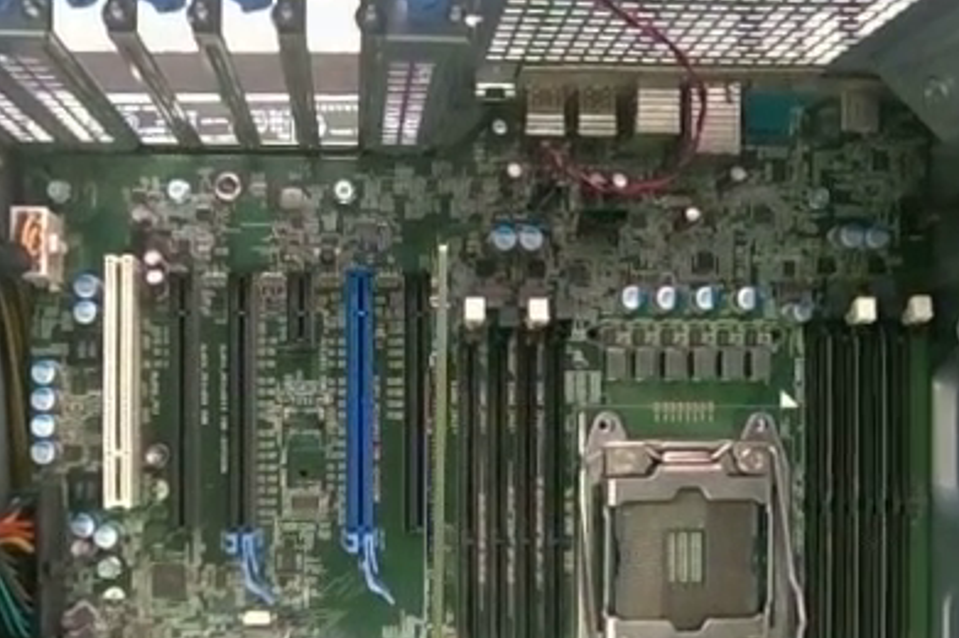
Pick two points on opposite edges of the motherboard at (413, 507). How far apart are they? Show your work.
True span ≈ 30.3 cm
Edges: (71, 512), (922, 500)
Span in the image = √((922 − 71)² + (512 − 500)²) = 851 px
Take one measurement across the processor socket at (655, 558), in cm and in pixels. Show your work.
True span ≈ 7.7 cm
Edges: (580, 558), (793, 558)
Span in the image = 793 − 580 = 213 px
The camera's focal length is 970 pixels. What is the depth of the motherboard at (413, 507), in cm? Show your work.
Depth = focal length × true span / span in the image = 970 × 30.3 / 851 = 34.5 cm
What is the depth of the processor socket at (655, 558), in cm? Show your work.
Depth = focal length × true span / span in the image = 970 × 7.7 / 213 = 35.1 cm
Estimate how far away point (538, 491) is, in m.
0.34
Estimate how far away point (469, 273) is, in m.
0.34
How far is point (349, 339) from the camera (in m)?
0.34
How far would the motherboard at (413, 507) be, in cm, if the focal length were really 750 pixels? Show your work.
Depth = focal length × true span / span in the image = 750 × 30.3 / 851 = 26.7 cm
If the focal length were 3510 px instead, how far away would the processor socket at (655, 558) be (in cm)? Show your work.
Depth = focal length × true span / span in the image = 3510 × 7.7 / 213 = 126.9 cm
